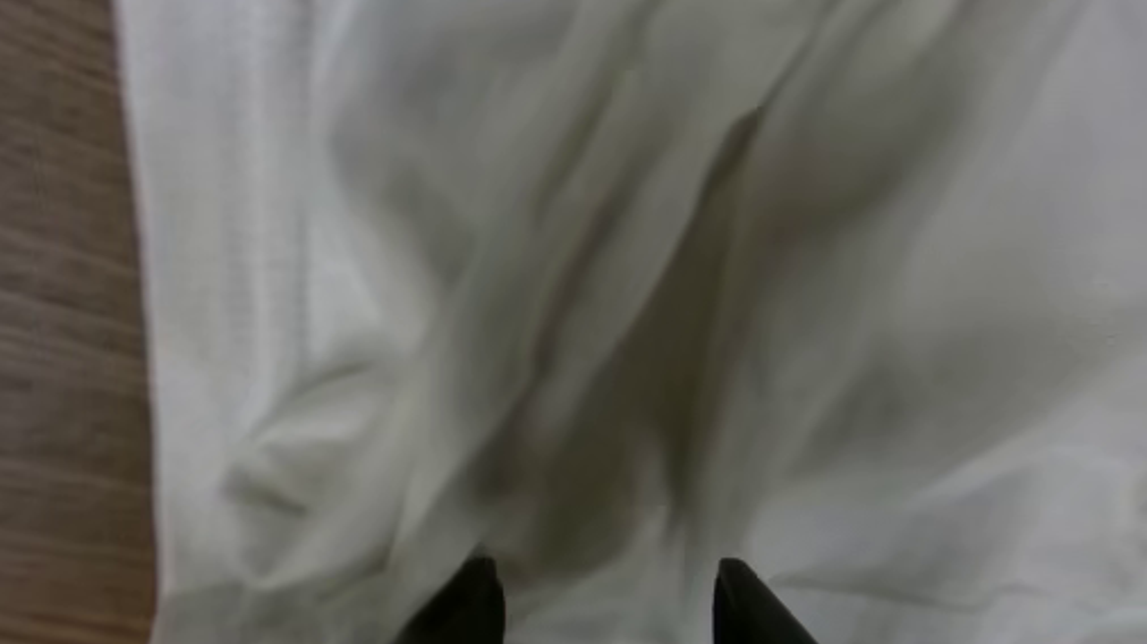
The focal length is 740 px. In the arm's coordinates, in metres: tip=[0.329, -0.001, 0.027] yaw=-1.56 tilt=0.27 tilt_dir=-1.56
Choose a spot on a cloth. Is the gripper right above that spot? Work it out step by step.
Cloth: at (765, 243)
Going straight down, the gripper lands at: (552, 443)
Gap right in the image: about 0.037 m
Gap up in the image: about 0.032 m
Image right, in the arm's axes = (cos(yaw), sin(yaw)) = (cos(-1.56), sin(-1.56)) = (0.011, -1.000)
Image up, in the arm's axes = (-sin(yaw), cos(yaw)) = (1.000, 0.011)
Move = gap right * image right + gap up * image up = 0.037 * (0.011, -1.000) + 0.032 * (1.000, 0.011) = (0.032, -0.037) m
New position = tip + move = (0.329, -0.001) + (0.032, -0.037) = (0.361, -0.038) m
Distance to move = sqrt(0.032^2 + (-0.037)^2) = 0.049 m
Lined up (within 0.02 m)? 0.049 >= 0.02, so no
